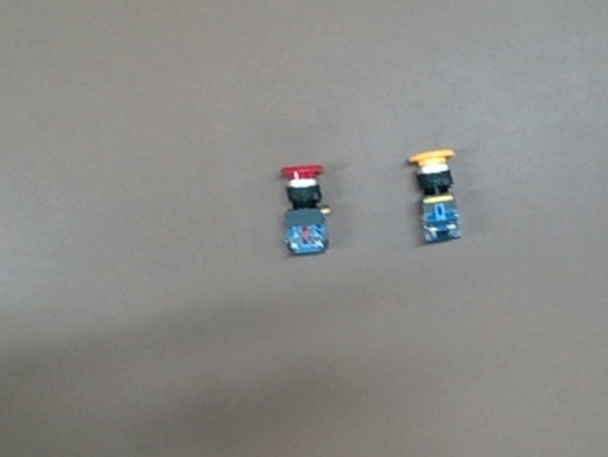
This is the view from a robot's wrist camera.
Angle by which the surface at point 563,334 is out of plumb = 90 degrees
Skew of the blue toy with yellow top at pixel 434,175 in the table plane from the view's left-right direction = 84 degrees
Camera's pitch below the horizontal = 82 degrees
